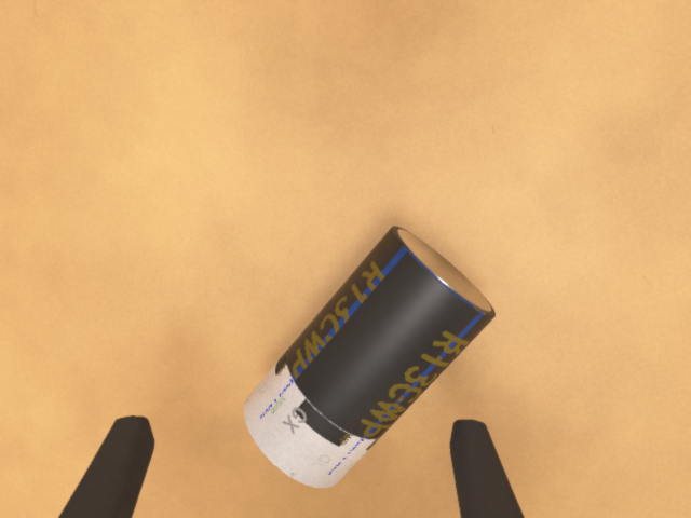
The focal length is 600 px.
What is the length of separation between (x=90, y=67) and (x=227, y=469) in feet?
0.411

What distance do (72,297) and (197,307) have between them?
0.040 m

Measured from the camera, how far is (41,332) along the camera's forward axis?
18.6cm

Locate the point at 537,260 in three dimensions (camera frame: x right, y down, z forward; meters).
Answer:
(0.051, 0.000, 0.158)

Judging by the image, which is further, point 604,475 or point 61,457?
point 61,457

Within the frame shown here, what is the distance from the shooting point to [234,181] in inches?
6.58

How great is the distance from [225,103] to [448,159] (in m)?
0.063

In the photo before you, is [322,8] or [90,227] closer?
[322,8]

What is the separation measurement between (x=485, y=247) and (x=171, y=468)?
118 mm

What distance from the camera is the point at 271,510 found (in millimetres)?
185

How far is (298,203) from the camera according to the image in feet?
0.542

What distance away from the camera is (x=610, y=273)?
0.510 feet

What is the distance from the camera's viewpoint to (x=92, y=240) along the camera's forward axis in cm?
17.7

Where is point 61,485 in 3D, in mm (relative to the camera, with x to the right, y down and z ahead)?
(-93, 74, 195)

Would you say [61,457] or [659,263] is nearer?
[659,263]

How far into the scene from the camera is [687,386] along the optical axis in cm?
15.8

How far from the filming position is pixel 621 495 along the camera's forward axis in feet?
0.545
